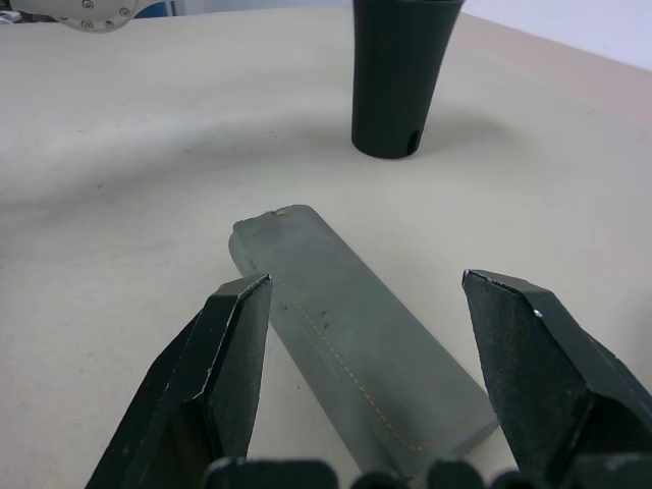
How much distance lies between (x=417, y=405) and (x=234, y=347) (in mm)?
95

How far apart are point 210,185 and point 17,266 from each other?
12.2 cm

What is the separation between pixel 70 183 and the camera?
0.906 feet

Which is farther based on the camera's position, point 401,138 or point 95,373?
point 401,138

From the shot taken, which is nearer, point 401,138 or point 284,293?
point 284,293

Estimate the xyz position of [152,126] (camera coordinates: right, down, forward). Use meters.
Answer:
(-0.145, -0.103, 0.343)

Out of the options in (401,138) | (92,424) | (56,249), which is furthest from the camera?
(401,138)

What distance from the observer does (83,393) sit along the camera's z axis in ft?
0.549

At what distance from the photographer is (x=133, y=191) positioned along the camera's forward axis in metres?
0.275

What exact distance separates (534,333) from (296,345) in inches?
4.59

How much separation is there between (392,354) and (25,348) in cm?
16.4

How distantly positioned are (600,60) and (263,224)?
52.8 cm

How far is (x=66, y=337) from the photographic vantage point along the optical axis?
0.612 feet

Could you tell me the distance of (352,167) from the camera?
0.316 meters

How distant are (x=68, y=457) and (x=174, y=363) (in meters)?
0.124

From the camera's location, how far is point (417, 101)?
11.69 inches

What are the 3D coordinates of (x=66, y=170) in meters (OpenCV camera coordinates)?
(-0.184, -0.055, 0.287)

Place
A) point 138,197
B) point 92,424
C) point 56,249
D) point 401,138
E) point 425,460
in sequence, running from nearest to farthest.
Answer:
point 425,460
point 92,424
point 56,249
point 138,197
point 401,138

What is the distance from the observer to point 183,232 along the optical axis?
247 mm

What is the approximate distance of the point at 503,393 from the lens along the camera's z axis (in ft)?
0.265

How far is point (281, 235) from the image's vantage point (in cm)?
20.8

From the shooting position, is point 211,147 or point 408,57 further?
point 211,147

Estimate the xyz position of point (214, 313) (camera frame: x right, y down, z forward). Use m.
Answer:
(-0.020, 0.012, 0.074)
